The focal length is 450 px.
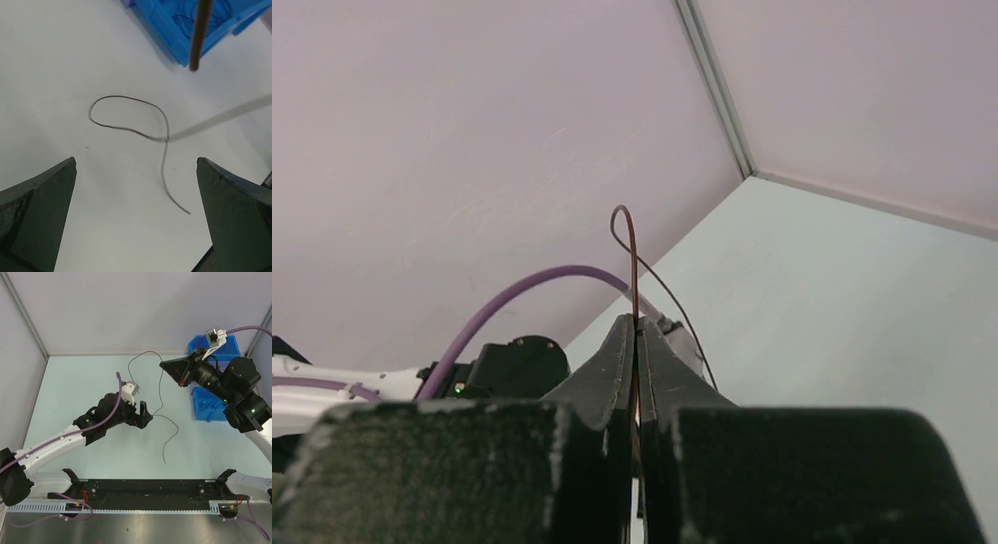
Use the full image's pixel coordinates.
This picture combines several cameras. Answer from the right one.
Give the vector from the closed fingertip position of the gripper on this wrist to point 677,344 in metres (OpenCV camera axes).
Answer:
(0.027, 0.030, 0.154)

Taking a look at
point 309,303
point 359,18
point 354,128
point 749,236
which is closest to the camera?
point 359,18

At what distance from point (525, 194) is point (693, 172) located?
375 millimetres

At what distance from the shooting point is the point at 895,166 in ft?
2.317

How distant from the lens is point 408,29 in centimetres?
60.7

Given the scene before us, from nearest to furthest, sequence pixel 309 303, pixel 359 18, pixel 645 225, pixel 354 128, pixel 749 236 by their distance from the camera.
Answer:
pixel 359 18
pixel 354 128
pixel 309 303
pixel 749 236
pixel 645 225

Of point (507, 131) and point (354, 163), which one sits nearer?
point (354, 163)

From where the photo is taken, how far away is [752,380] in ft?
2.145

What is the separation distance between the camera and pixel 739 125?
93.8 centimetres

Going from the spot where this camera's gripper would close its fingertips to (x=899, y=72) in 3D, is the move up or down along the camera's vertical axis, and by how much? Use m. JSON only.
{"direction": "up", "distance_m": 0.290}

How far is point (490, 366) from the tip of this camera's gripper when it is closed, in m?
0.186

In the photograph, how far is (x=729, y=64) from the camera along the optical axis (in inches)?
32.84

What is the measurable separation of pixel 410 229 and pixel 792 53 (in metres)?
0.673

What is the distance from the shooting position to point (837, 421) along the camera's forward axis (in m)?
0.033

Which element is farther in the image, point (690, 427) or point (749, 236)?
point (749, 236)

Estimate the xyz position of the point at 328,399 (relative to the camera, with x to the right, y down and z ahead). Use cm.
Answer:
(-26.9, 10.8, 37.9)

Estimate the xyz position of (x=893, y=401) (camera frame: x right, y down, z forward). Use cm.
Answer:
(31.4, 15.8, 54.6)

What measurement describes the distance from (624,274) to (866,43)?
59.6 centimetres

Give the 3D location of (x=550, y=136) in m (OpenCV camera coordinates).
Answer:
(-0.156, -0.241, 0.770)

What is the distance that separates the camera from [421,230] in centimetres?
71.7

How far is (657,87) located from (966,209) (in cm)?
55.7

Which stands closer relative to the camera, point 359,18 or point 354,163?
point 359,18

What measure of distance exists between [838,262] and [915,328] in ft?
0.552

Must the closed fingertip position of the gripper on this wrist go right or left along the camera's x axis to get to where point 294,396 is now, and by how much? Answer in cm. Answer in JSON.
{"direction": "left", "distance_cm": 29.7}

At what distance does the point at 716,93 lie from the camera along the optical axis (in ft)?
2.945

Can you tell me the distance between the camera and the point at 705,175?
0.983m

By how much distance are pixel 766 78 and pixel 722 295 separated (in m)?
0.395
